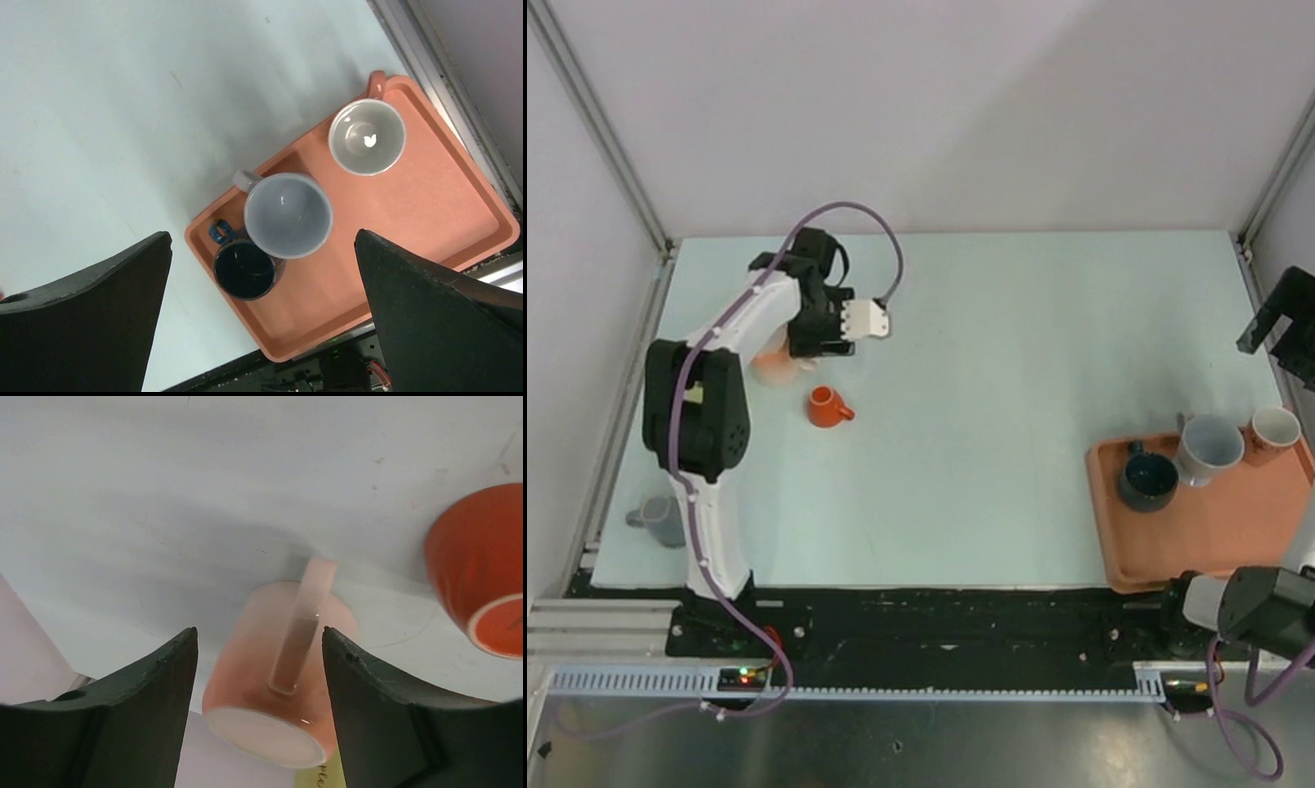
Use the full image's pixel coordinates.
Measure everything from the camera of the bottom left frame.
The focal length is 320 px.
the handle at pixel (301, 624) offset from gripper (L/R):
right by 2 cm
depth at the pink mug at pixel (241, 674):
17 cm
the pink mug at pixel (241, 674) offset from gripper (L/R):
left by 1 cm
